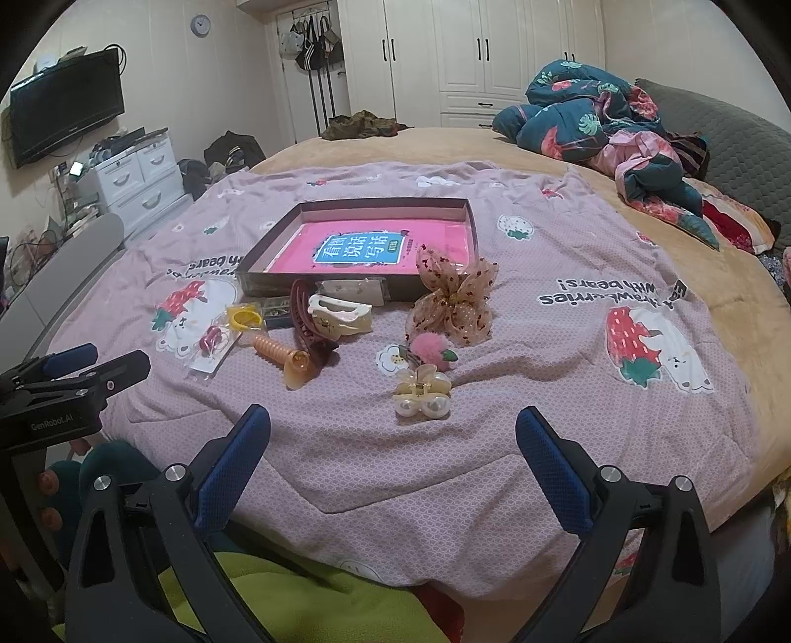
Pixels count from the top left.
Looking at the picture, what's the actual width of the pink pompom at (429, 346), in cm? Tell me briefly. 3.5 cm, roughly.
Estimate the true distance between the pearly clip at (336, 318) and the pink pompom at (429, 346). (in cm) Tell me briefly. Close to 10.2 cm.
Along the viewing direction, how far away is the box, in cm? Tell me briefly. Roughly 46.2 cm.
